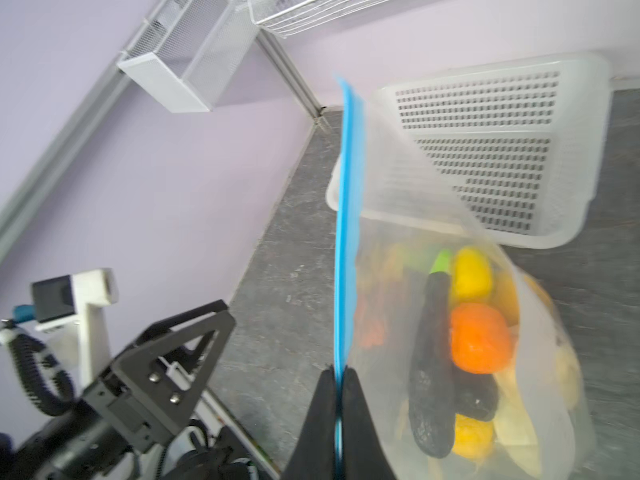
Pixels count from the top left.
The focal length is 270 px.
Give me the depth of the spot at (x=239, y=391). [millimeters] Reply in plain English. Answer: In camera coordinates, the spot at (x=239, y=391) has a depth of 559 millimeters.
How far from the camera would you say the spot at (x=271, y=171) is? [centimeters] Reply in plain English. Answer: The depth of the spot at (x=271, y=171) is 75.9 centimeters.
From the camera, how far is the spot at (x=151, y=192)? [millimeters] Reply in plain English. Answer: From the viewpoint of this photo, the spot at (x=151, y=192) is 558 millimeters away.
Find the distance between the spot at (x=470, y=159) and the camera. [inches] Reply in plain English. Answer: The estimated depth of the spot at (x=470, y=159) from the camera is 17.9 inches.
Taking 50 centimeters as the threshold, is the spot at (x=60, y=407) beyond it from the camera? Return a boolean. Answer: False
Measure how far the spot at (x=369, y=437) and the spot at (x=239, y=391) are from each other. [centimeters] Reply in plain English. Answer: The segment joining the spot at (x=369, y=437) and the spot at (x=239, y=391) has a length of 57.5 centimeters.
